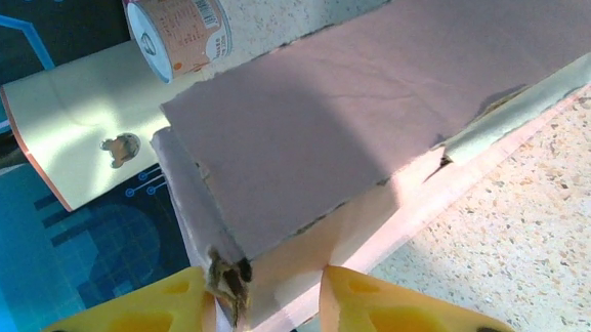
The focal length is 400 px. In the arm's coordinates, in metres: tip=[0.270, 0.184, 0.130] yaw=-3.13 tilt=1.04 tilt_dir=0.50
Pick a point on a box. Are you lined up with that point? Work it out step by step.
Box: pixel (366, 116)
Going straight down, the gripper lands at: (567, 84)
Gap right in the picture ≈ -0.001 m
Gap up in the picture ≈ 0.045 m, after correcting for the viewing angle (in raw pixels, the point is below the landing spot)
Picture right, in the arm's axes = (cos(yaw), sin(yaw)) = (cos(-3.13), sin(-3.13)) = (-1.000, -0.012)
Picture up, in the arm's axes = (-sin(yaw), cos(yaw)) = (0.012, -1.000)
Move = gap right * picture right + gap up * picture up = -0.001 * (-1.000, -0.012) + 0.045 * (0.012, -1.000) = (0.002, -0.045) m
Goal = tip + move = (0.270, 0.184) + (0.002, -0.045) = (0.272, 0.139) m
Length of the move = sqrt(0.002^2 + (-0.045)^2) = 0.045 m
Lined up (within 0.02 m)? 0.045 >= 0.02, so no
